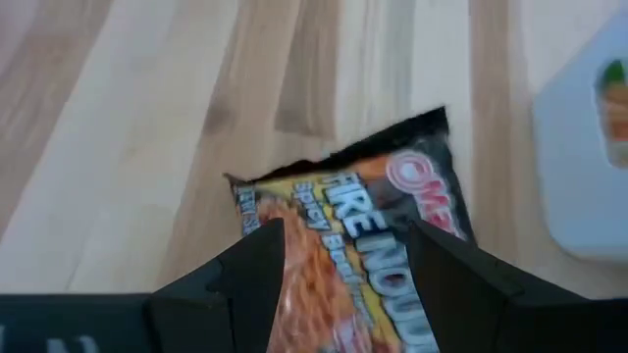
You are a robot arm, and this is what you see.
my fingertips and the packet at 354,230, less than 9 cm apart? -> yes
